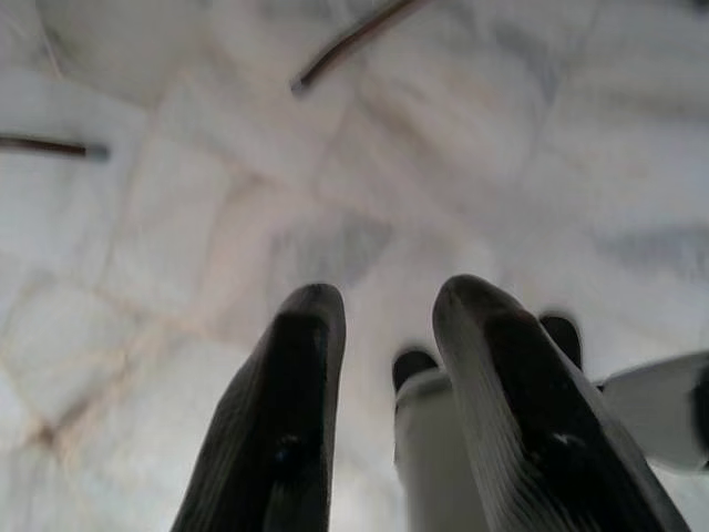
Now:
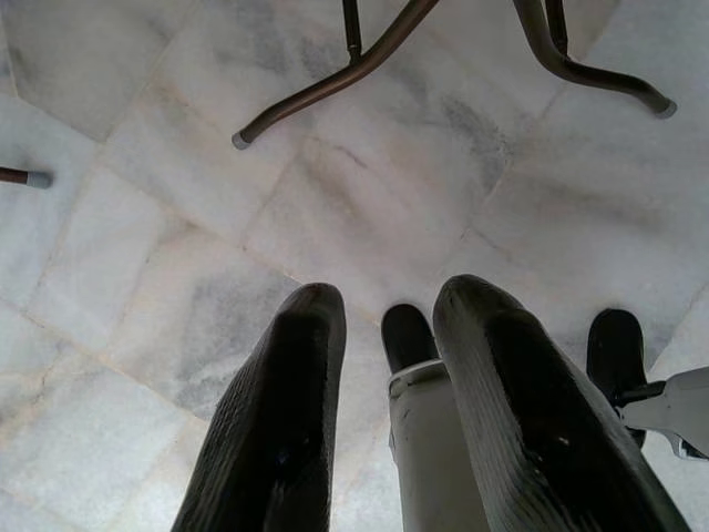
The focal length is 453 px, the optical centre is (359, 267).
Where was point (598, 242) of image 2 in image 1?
[663, 140]
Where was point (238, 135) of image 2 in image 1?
[296, 83]
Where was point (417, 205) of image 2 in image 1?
[481, 129]
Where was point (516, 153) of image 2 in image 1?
[570, 67]
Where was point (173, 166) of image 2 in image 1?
[231, 123]
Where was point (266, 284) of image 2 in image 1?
[343, 226]
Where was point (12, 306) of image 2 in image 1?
[84, 285]
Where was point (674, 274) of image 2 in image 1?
out of view
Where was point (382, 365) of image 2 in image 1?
hidden
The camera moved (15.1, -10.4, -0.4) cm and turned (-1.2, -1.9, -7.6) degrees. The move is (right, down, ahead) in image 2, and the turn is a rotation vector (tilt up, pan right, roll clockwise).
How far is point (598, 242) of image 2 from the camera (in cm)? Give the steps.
Match in image 1: (663, 140)
Lens distortion: small
Corrected for the turn = (663, 140) rotated by (1.2, 1.9, 7.6) degrees = (702, 170)
Disparity in x = 702 − 598 = 104 px
Pixels from centre = 702 − 359 = 343 px
Depth = (focal length × move right − pixels from centre × move ahead) / disparity = (453 × 15.1 − 343 × (-0.4)) / 104 = (6840.3 − (-137.2)) / 104 = 6977.5 / 104 = 67.1 cm
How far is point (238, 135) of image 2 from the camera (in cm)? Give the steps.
Match in image 1: (296, 83)
Lens distortion: small
Corrected for the turn = (296, 83) rotated by (1.2, 1.9, 7.6) degrees = (336, 67)
Disparity in x = 336 − 238 = 98 px
Pixels from centre = 336 − 359 = -23 px
Depth = (focal length × move right − pixels from centre × move ahead) / disparity = (453 × 15.1 − (-23) × (-0.4)) / 98 = (6840.3 − 9.2) / 98 = 6831.1 / 98 = 69.7 cm
